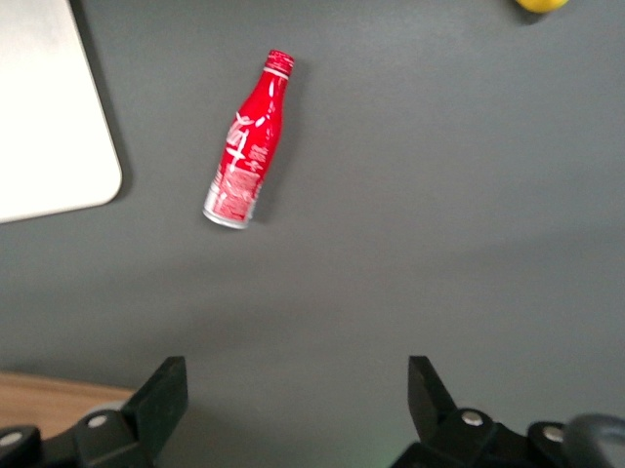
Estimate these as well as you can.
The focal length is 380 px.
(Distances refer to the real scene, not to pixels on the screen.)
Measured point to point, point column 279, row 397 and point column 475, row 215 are 34.4 centimetres apart.
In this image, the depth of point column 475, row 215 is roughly 45.5 centimetres.
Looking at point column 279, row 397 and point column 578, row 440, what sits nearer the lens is point column 578, row 440.
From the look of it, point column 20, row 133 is 40.8 centimetres from the camera.
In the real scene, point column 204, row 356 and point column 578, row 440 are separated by 45.9 centimetres, point to point.
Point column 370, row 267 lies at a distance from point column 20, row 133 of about 42.3 centimetres.
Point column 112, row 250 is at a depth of 44.5 centimetres.
